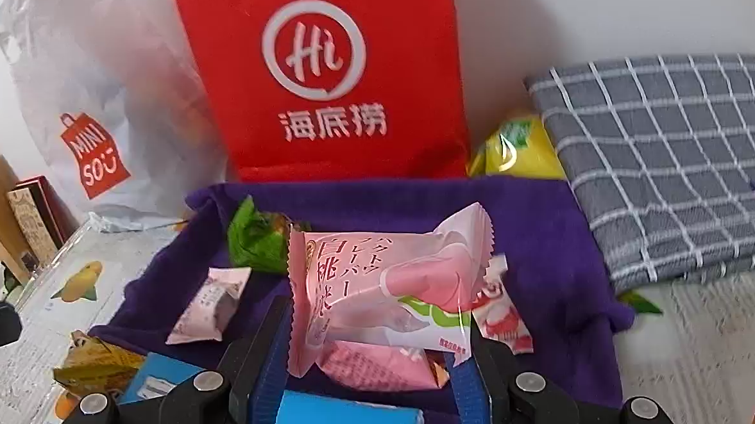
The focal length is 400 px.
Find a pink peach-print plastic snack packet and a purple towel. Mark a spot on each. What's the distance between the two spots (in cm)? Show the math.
Pink peach-print plastic snack packet: at (378, 289), depth ≈ 10.0 cm
Purple towel: at (555, 277), depth ≈ 23.9 cm
Gap in the image plane ≈ 12.4 cm
Depth gap = 23.9 - 10.0 = 13.9 cm
Total distance = √(gap in the image plane² + depth gap²) = √(12.4² + 13.9²) = 18.6 cm
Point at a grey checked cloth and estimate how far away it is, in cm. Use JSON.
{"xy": [687, 161], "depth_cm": 26.8}
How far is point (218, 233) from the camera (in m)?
0.357
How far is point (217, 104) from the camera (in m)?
0.341
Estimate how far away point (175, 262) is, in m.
0.309
